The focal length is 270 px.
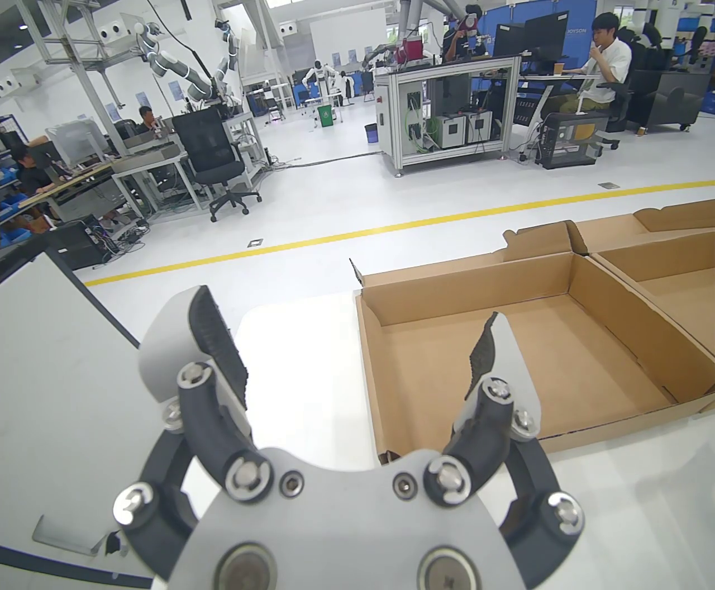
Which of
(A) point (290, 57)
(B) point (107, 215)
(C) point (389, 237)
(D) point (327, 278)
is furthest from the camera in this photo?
(A) point (290, 57)

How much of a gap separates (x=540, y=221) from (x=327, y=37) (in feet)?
18.673

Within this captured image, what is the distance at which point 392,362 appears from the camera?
1.161 feet

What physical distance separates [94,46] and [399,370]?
490.8cm

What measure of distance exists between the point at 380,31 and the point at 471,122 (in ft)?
12.052

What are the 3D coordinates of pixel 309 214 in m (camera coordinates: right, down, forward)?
(-0.360, -0.793, 2.505)

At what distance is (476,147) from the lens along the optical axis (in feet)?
8.848

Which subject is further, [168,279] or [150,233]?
[150,233]

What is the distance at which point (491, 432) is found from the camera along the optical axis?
0.070 metres

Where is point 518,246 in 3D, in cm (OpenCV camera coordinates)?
(32.6, -10.1, 50.3)

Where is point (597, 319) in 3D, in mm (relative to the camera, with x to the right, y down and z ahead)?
(334, 28, 341)

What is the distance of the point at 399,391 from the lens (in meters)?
0.320

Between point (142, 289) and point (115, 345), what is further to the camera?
point (142, 289)

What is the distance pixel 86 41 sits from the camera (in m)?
2.530

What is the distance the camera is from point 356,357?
1.268 feet

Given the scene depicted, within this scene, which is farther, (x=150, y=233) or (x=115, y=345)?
(x=150, y=233)

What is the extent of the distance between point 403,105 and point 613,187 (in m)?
1.949

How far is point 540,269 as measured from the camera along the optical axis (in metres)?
0.375

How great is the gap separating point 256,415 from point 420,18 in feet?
11.625

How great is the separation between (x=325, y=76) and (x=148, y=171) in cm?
407.0

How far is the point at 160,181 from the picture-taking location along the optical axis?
337.8 centimetres

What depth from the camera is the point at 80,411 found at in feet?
1.289

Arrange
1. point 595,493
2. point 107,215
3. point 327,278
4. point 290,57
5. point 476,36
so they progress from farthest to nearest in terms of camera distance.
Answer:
point 290,57 → point 107,215 → point 476,36 → point 327,278 → point 595,493
